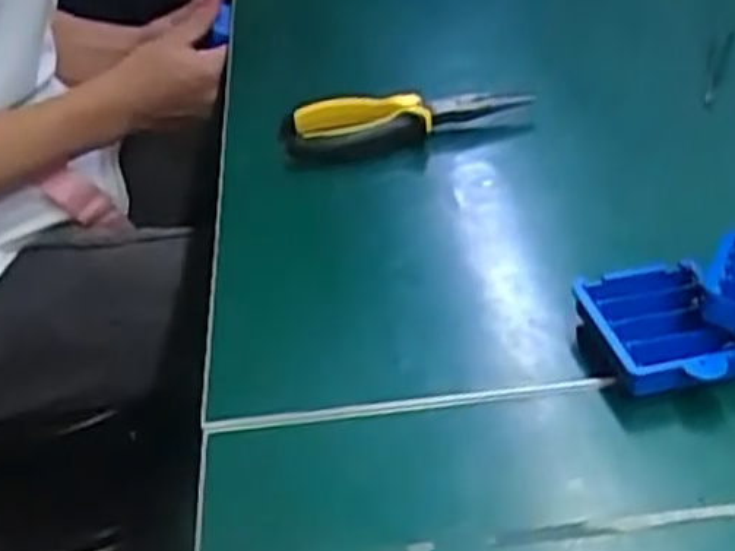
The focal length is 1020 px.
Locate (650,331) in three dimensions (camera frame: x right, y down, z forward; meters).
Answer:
(0.128, 0.025, 0.458)

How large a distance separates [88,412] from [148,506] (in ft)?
0.366

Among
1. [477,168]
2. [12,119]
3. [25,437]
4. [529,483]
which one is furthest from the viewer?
[25,437]

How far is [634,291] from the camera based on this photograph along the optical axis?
47.2cm

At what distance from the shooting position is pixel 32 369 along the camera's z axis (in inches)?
31.26

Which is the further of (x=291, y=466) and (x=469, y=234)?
(x=469, y=234)

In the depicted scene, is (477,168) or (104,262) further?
(104,262)

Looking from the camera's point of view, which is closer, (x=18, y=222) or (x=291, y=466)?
(x=291, y=466)

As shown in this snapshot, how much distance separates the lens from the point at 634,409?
16.90 inches

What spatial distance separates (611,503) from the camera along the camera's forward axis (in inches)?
15.49

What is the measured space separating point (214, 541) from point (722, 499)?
197 mm

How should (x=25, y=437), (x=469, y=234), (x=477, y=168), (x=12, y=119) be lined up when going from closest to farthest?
(x=469, y=234), (x=477, y=168), (x=12, y=119), (x=25, y=437)

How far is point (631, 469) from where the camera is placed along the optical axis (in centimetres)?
40.6

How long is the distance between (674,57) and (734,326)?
0.352 metres

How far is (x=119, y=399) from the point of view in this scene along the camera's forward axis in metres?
0.816

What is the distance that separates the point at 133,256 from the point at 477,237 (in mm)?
346

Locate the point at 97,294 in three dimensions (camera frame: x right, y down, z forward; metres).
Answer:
(-0.209, 0.015, 0.790)

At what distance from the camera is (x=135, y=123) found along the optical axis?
2.714ft

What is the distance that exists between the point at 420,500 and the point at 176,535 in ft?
1.855

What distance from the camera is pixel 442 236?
0.556 meters

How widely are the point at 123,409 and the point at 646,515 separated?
53.3 centimetres

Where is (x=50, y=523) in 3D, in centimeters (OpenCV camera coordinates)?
(-28.7, 22.5, 92.2)

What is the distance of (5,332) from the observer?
79.4 centimetres
